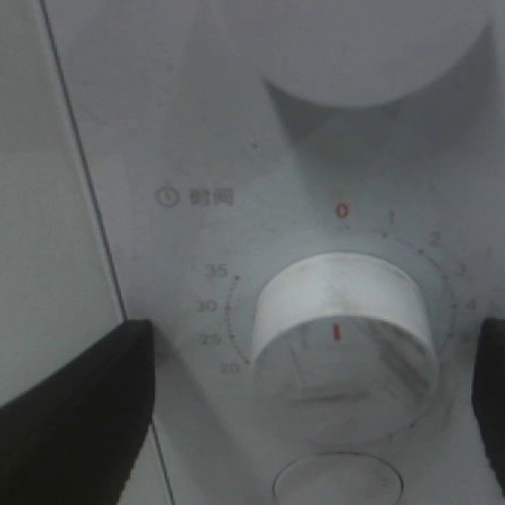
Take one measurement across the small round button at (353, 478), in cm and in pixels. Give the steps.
True span ≈ 3.4 cm
Edges: (275, 478), (401, 478)
Span in pixels = 401 - 275 = 126 px
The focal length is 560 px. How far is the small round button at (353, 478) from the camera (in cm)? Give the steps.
Depth = focal length × true span / span in pixels = 560 × 3.4 / 126 = 15.1 cm
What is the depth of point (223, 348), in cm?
12.5
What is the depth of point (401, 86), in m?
0.076
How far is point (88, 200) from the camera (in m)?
0.105
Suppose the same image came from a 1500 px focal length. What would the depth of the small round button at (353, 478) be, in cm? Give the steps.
Depth = focal length × true span / span in pixels = 1500 × 3.4 / 126 = 40.5 cm
